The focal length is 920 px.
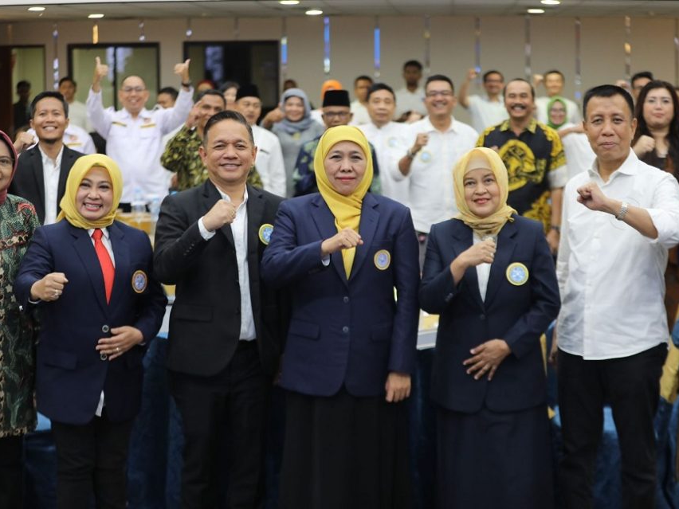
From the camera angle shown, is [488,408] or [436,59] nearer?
[488,408]

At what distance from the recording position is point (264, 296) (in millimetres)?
3091

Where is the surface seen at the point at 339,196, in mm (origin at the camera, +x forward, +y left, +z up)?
(3041, -1, 193)

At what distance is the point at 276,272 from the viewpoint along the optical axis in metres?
2.90

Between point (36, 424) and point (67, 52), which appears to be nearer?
point (36, 424)

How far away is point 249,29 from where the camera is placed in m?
12.3

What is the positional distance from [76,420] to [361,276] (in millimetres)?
1023

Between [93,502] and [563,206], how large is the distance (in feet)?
6.43

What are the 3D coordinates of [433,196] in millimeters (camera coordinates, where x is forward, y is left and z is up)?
(5714, -584, 363)

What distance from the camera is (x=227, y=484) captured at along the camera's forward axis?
3.31 meters

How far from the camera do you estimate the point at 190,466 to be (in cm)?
308

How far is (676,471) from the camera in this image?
11.5ft

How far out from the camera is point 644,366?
296 cm

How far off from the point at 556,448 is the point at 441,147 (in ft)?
9.10

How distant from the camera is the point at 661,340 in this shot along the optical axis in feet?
9.85

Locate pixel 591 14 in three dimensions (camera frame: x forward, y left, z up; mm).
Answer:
(11458, -3147, 2994)

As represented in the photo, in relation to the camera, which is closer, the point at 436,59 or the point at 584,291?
the point at 584,291

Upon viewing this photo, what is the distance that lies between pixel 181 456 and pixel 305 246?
1.00m

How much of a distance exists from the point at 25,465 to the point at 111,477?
54 cm

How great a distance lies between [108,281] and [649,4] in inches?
353

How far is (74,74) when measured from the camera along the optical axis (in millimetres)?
12491
